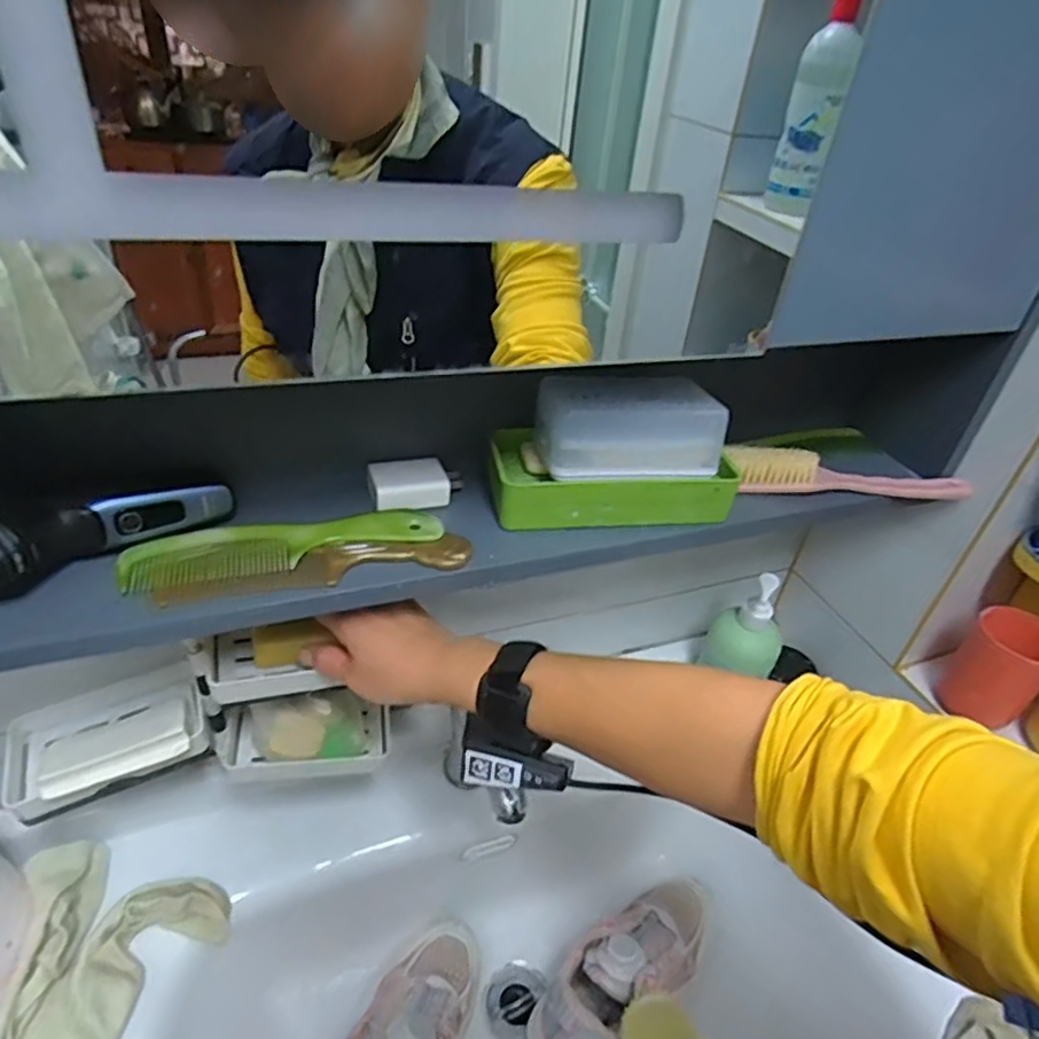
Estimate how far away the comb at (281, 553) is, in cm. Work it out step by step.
Edge pixels: (115, 570), (440, 522)
Real span parallel to the image plane: about 21.0 cm
Span in pixels = sqrt((440 - 115)^2 + (570 - 522)^2) = 329 px
Focal length: about 690 px
Distance = focal length * real span / span in pixels = 690 * 21.0 / 329 = 44.0 cm
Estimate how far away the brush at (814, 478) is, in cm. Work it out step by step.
Edge pixels: (735, 473), (967, 482)
Real span parallel to the image plane: about 19.3 cm
Span in pixels = sqrt((967 - 735)^2 + (482 - 473)^2) = 232 px
Distance = focal length * real span / span in pixels = 690 * 19.3 / 232 = 57.4 cm
